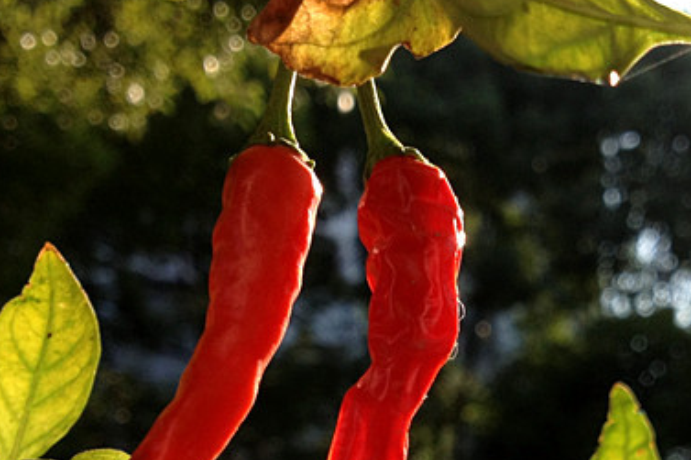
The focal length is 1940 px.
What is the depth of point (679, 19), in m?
0.271
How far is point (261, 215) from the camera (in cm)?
33.4
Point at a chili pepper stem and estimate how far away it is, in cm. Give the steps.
Pixel: (378, 129)
Endpoints: (363, 85), (387, 156)
Size in pixels = √((387 - 363)² + (156 - 85)²) = 75 px
Real size ≈ 1.3 cm
Distance = focal length · real size / size in pixels = 1940 · 1.3 / 75 = 33.6 cm
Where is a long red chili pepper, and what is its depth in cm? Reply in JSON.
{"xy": [208, 378], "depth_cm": 33.6}
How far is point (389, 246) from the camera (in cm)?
34.0
